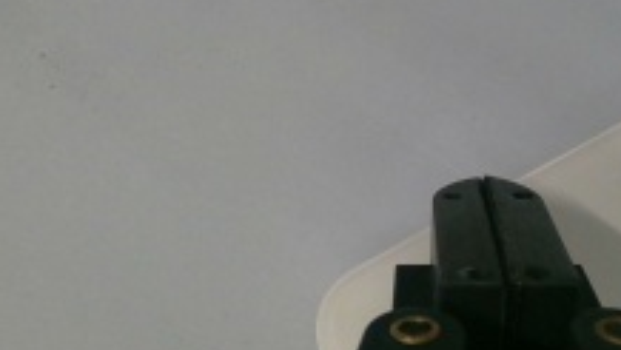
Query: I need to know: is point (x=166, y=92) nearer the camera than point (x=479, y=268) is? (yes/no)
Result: No.
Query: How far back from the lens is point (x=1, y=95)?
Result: About 20.2 cm.
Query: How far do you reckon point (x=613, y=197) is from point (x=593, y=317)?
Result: About 4.3 cm.
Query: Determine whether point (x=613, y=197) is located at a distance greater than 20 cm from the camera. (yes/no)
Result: No.
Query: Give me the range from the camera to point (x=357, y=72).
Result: About 16.3 cm.
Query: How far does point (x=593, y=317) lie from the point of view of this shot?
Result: About 6.7 cm.
